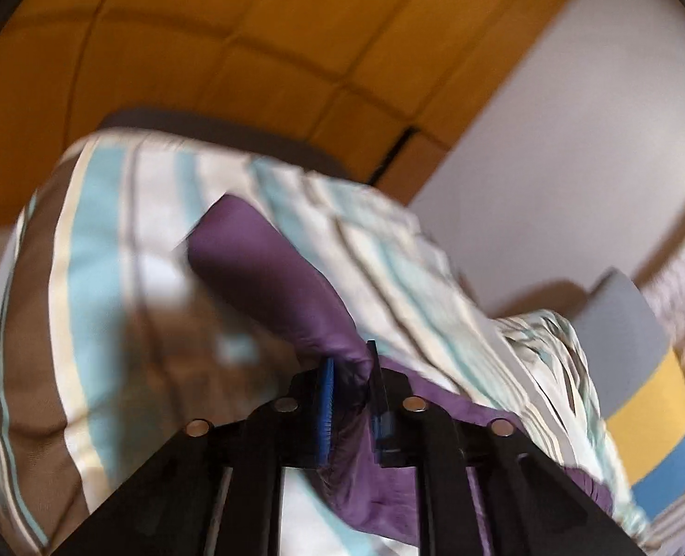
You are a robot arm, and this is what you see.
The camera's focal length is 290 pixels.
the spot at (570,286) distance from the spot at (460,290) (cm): 93
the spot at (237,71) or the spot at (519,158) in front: spot at (237,71)
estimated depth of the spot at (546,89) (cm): 91
